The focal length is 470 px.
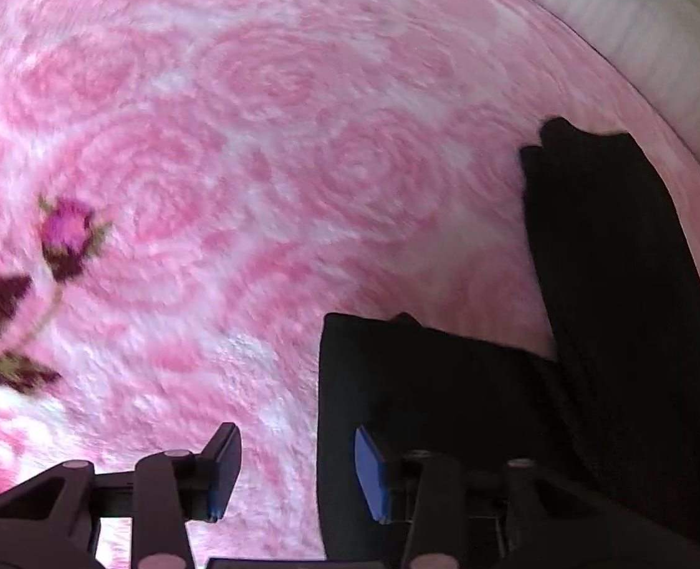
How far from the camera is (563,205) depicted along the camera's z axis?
0.321m

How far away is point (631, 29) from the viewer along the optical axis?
47.2 centimetres

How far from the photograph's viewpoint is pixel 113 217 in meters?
0.222

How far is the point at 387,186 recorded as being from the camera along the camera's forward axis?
0.301m

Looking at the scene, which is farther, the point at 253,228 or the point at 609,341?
the point at 609,341

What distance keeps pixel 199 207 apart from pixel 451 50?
0.303 metres

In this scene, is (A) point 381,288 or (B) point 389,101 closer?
(A) point 381,288

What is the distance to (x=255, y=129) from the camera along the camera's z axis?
0.281 m

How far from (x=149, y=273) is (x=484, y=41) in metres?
0.411

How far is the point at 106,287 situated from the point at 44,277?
3.4 cm

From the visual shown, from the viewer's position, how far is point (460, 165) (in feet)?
1.101

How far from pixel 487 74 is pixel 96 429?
43.0 centimetres

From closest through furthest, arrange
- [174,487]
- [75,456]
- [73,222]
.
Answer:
[174,487] → [75,456] → [73,222]

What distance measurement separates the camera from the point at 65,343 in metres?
0.187

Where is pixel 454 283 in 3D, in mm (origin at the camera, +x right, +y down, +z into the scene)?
(66, -1, 289)

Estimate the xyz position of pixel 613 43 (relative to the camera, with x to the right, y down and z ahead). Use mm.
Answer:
(364, -329, 496)

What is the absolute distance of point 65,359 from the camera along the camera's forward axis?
184 mm

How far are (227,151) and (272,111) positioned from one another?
5.0cm

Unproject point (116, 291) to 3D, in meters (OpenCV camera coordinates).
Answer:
(-0.113, 0.002, 0.208)

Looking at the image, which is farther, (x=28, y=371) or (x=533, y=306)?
(x=533, y=306)

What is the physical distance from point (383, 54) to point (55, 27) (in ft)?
0.867

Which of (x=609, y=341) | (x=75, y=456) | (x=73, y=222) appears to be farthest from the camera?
(x=609, y=341)

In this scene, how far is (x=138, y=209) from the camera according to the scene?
0.229 m
